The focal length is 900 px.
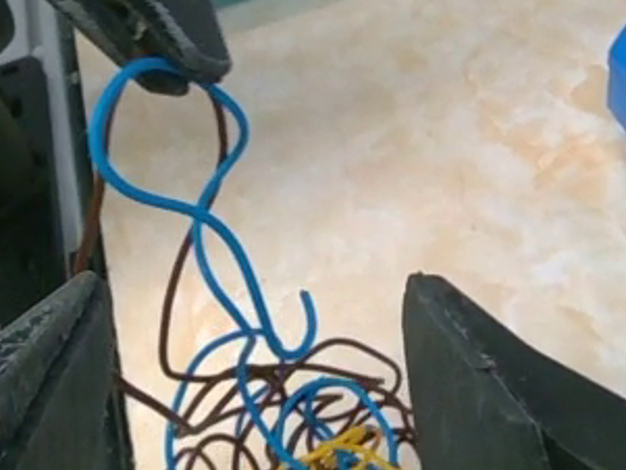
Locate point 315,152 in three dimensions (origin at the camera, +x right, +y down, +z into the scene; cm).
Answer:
(0.1, -4.0, 43.1)

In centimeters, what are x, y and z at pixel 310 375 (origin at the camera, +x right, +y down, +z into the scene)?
(-0.1, 5.4, 35.9)

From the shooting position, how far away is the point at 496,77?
0.438m

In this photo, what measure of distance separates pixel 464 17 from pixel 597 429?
1.342ft

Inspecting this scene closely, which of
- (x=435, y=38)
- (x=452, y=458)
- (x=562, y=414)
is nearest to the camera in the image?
(x=562, y=414)

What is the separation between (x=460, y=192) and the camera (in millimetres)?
400

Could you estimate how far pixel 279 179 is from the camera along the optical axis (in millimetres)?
426

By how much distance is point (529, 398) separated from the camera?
0.308ft

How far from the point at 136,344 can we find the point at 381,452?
0.120m

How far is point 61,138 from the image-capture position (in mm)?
472

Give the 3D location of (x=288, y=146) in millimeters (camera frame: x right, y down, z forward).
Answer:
(-12, -44, 437)

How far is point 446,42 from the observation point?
0.460 m

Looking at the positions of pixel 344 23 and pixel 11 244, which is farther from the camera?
pixel 344 23

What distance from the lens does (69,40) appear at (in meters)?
0.532

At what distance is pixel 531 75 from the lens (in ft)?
1.424

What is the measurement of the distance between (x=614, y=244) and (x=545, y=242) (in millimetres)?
27

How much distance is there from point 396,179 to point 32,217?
0.174 m

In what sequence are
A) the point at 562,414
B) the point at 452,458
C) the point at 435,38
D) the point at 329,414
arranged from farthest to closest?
the point at 435,38 → the point at 329,414 → the point at 452,458 → the point at 562,414

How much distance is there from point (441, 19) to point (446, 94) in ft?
0.185

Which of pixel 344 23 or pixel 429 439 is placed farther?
pixel 344 23

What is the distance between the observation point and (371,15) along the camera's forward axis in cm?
48.4

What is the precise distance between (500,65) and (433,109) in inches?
1.67

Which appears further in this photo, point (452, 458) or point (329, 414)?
point (329, 414)
